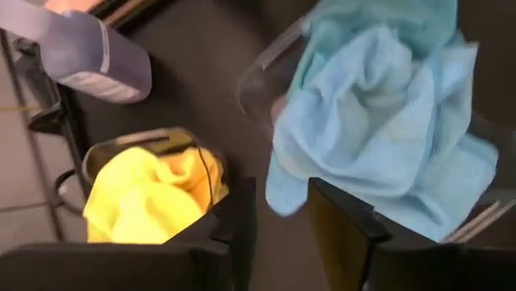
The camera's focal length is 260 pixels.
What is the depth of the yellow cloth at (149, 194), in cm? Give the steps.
Physical size ≈ 14.5 cm
Edges: (90, 194), (211, 196)
Apparent size = √((211 - 90)² + (196 - 194)²) = 121 px
Depth = focal length × physical size / apparent size = 260 × 14.5 / 121 = 31.2 cm
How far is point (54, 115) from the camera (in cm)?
48.3
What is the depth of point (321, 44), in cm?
25.5
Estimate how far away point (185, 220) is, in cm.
29.5
